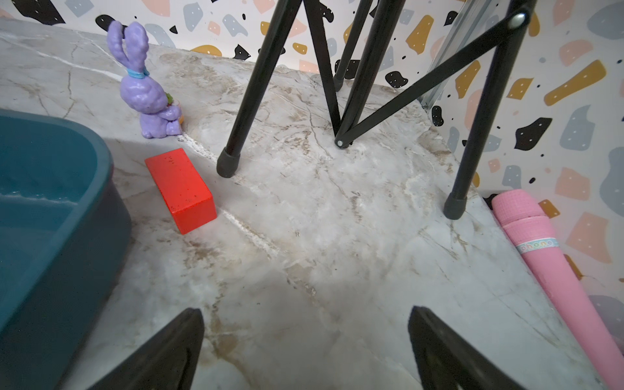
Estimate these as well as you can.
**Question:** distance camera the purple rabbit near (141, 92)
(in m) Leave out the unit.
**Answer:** 0.187

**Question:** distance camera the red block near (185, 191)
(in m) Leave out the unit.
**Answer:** 0.159

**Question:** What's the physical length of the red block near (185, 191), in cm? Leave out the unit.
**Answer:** 6.2

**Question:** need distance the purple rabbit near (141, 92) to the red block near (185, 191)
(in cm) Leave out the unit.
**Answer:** 10.0

